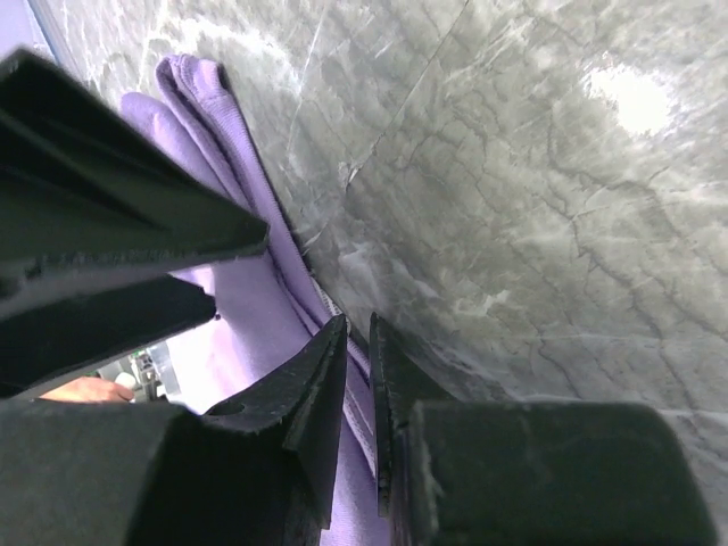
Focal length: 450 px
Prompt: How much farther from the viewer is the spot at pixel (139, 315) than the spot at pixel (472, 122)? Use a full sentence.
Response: From the viewpoint, the spot at pixel (139, 315) is farther than the spot at pixel (472, 122) by approximately 2.9 inches.

